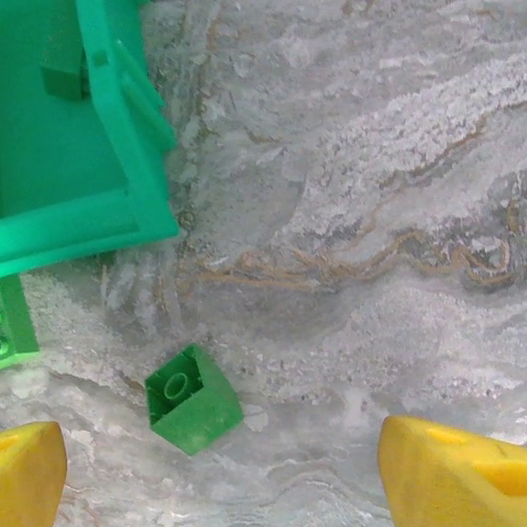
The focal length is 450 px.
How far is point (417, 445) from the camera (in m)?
0.077
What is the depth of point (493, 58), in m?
0.199
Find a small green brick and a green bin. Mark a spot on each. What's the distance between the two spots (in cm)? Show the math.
Small green brick: at (194, 400), depth ≈ 18.6 cm
Green bin: at (1, 136), depth ≈ 26.1 cm
Offset across the image ≈ 17.9 cm
Depth offset = 26.1 − 18.6 = 7.5 cm
Distance = √(offset across the image² + depth offset²) = √(17.9² + 7.5²) = 19.4 cm
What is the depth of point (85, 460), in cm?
22.9
